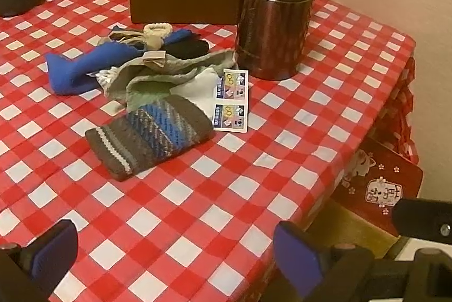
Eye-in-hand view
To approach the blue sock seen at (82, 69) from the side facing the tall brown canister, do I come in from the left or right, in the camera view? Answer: right
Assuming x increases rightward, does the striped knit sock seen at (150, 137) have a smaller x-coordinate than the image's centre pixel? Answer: yes
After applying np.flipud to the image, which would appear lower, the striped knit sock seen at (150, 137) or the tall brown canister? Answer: the tall brown canister
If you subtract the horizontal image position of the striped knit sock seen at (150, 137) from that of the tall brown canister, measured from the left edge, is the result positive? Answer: yes
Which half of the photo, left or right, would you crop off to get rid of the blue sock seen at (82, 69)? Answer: left
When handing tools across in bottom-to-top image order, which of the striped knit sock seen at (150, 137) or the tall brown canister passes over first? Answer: the striped knit sock
